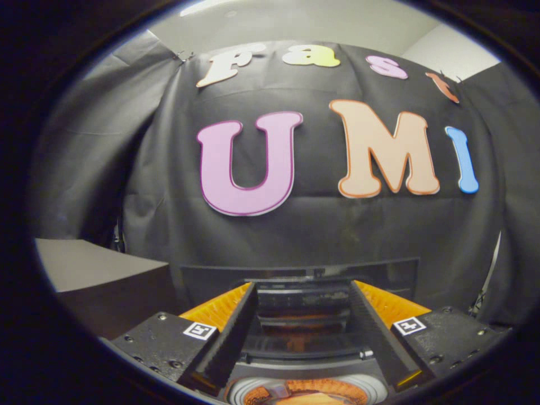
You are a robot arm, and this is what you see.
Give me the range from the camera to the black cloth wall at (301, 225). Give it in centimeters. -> Roughly 43.3 cm.
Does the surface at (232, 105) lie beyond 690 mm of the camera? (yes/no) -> No.
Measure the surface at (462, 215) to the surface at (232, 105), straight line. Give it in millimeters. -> Roughly 846 mm.
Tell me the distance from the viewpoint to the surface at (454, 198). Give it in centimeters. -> Roughly 35.3 cm.
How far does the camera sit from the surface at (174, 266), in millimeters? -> Roughly 513 mm.
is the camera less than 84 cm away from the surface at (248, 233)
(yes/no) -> Yes.
